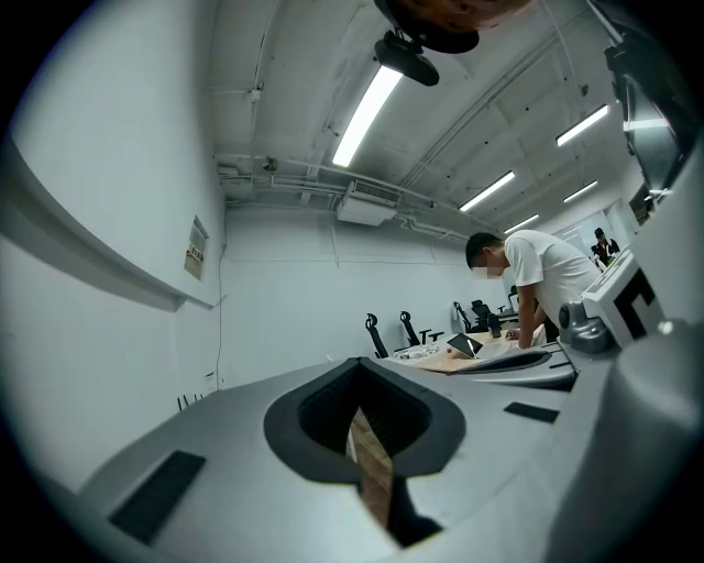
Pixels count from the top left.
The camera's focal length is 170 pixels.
Which is the far one, the surface at (x=381, y=132) or the surface at (x=447, y=197)?
1: the surface at (x=381, y=132)
2: the surface at (x=447, y=197)
2

Depth difference? the surface at (x=341, y=246) vs. the surface at (x=304, y=338).
1: 0.63 m
2: 2.84 m
3: 1.34 m
4: 0.30 m
1

Need depth of the surface at (x=493, y=188) from the camera.
1: 2.04 m
2: 1.08 m
3: 0.57 m
1

Depth to the surface at (x=396, y=296), please.
1: 1.41 m
2: 2.88 m
3: 5.86 m
2

How far off is the surface at (x=386, y=295) from whoever took this picture?
1: 0.68 m
2: 1.09 m
3: 2.80 m
4: 1.75 m
3

Please compute the straight-line distance between the surface at (x=341, y=246) and the surface at (x=386, y=295).
1: 1.12 m
2: 0.56 m
1

